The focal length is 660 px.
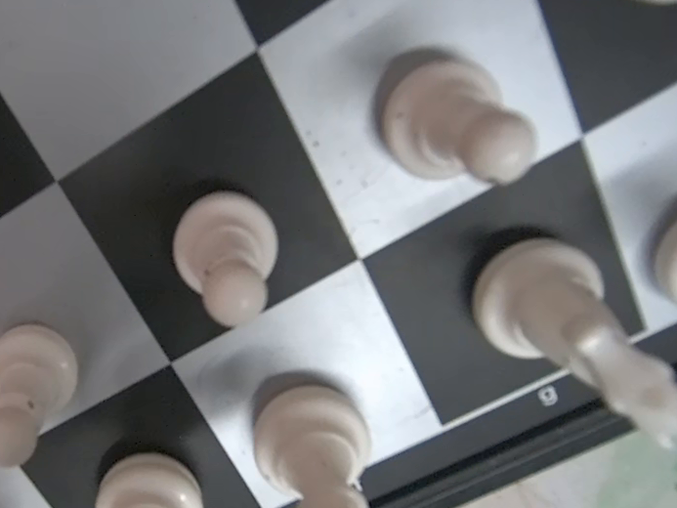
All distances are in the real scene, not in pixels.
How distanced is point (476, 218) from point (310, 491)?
4.8 cm

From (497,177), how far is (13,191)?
69 mm

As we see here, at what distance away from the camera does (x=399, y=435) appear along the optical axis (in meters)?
0.127

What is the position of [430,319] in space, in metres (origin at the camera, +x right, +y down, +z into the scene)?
(0.014, 0.011, 0.120)

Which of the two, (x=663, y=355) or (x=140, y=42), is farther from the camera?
(x=663, y=355)

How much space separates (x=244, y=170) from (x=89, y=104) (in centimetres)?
2.6

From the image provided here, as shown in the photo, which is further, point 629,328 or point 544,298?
point 629,328

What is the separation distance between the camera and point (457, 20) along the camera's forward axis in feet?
0.344

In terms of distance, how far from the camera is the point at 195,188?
103 mm

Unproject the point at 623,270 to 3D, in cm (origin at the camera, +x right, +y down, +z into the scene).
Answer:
(4.3, 0.3, 12.5)

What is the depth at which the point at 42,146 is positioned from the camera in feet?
0.312

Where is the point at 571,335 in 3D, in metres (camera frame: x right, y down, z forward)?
(0.028, 0.010, 0.098)

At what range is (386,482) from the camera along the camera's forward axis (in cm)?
13.0

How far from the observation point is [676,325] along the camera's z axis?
0.131m

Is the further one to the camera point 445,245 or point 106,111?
point 445,245

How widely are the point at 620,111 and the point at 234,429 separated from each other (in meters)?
0.076

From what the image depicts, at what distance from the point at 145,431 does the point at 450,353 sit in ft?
0.181

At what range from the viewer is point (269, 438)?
0.374ft

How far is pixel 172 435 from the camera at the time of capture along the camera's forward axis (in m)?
0.116

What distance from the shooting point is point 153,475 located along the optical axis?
0.362 ft

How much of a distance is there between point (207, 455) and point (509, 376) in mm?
54
